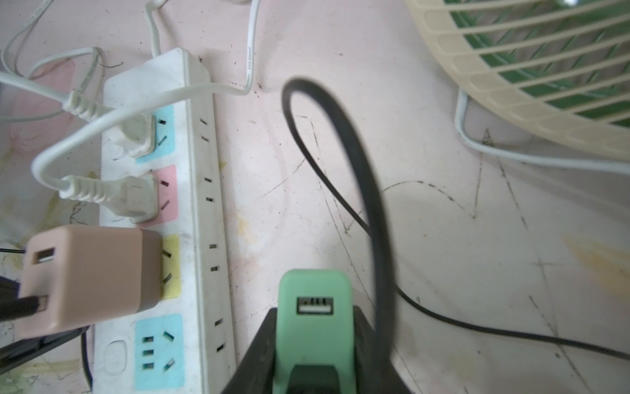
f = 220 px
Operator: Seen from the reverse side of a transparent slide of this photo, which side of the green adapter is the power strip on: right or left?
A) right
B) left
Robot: A
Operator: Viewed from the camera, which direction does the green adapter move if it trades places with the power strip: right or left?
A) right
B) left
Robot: B
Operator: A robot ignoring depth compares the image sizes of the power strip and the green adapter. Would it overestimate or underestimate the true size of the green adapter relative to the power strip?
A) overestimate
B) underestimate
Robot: A
